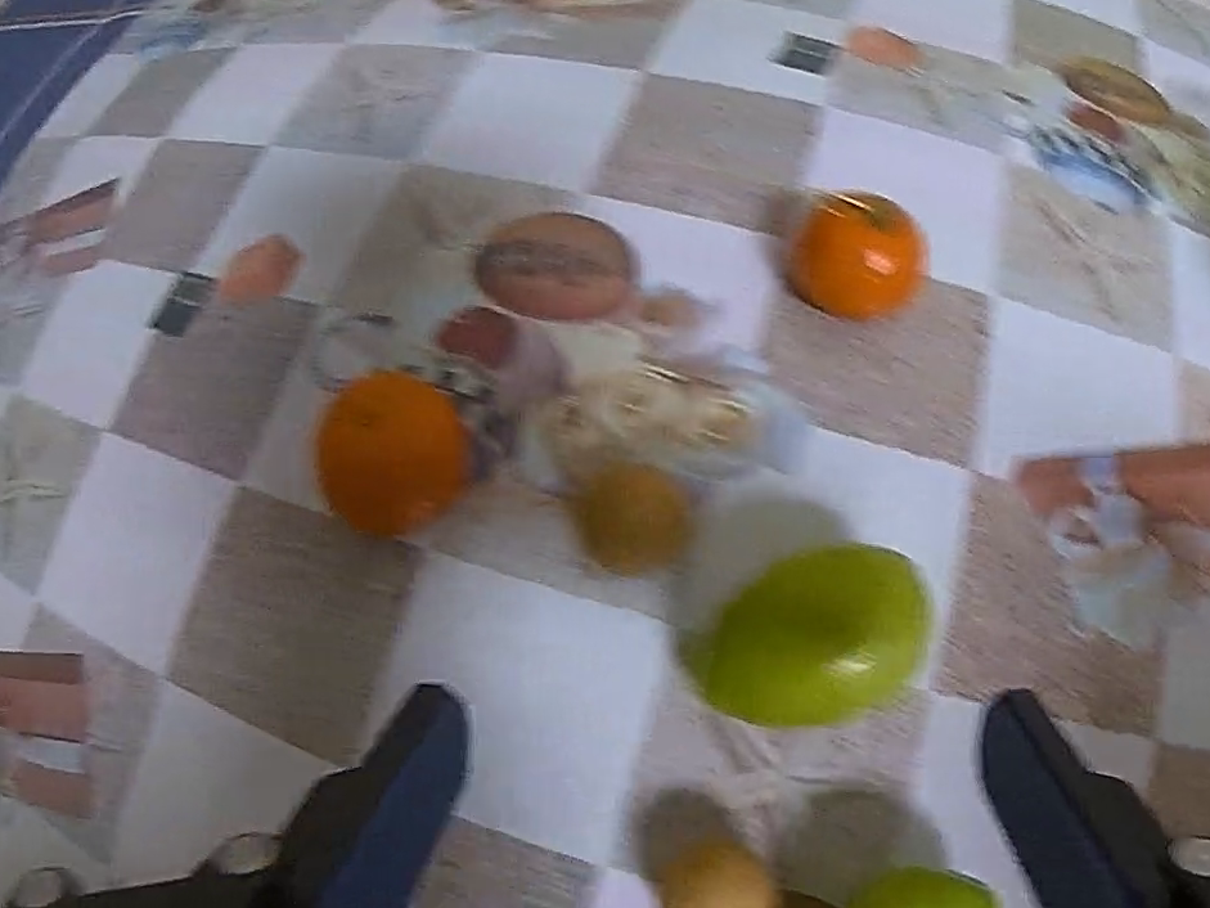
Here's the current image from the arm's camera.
the green apple near (813, 635) width, estimated	3.7 cm
length (the green apple near (813, 635))	5.4 cm
measured distance the small yellow-brown fruit near (719, 895) to the kiwi-like brown fruit near (633, 516)	8.6 cm
